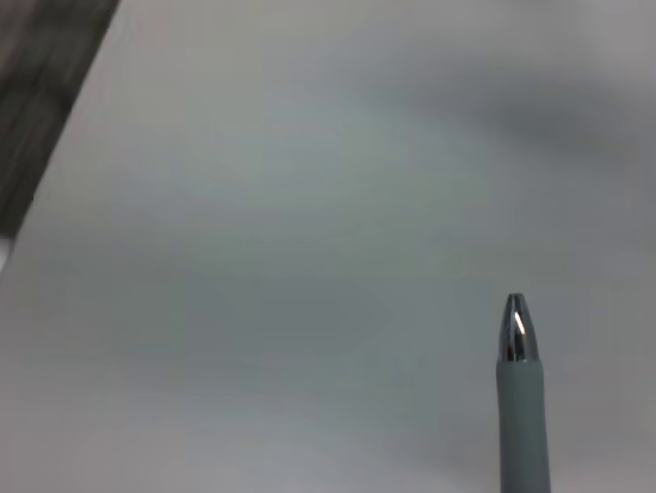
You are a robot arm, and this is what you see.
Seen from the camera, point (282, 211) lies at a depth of 31cm.
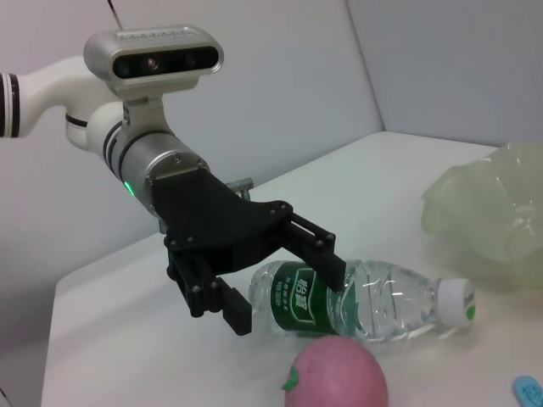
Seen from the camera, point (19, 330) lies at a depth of 80cm.
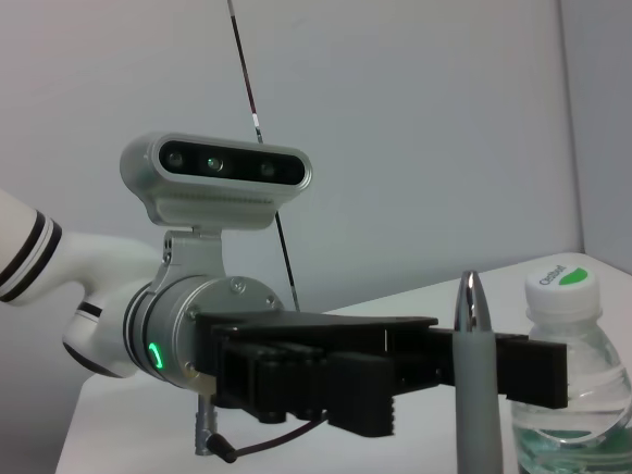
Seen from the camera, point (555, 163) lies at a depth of 77cm.
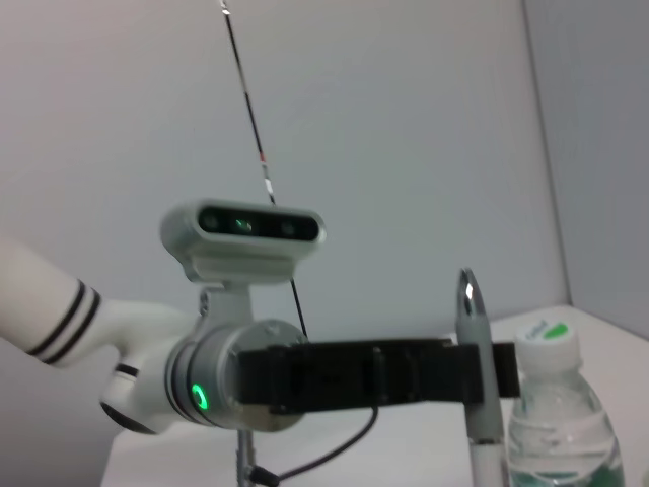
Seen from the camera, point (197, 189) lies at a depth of 74cm.
